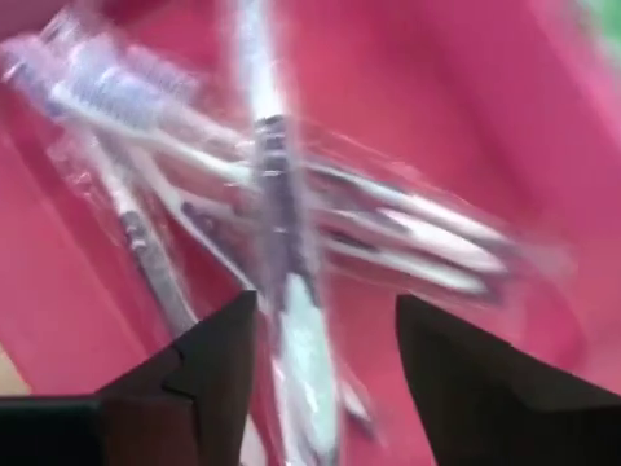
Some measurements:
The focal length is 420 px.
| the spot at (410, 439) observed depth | 17.8 cm |
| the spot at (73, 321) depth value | 15.3 cm |
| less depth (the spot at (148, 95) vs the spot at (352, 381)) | the spot at (148, 95) |
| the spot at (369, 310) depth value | 17.6 cm |
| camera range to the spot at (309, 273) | 14.6 cm |
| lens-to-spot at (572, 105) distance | 14.8 cm |
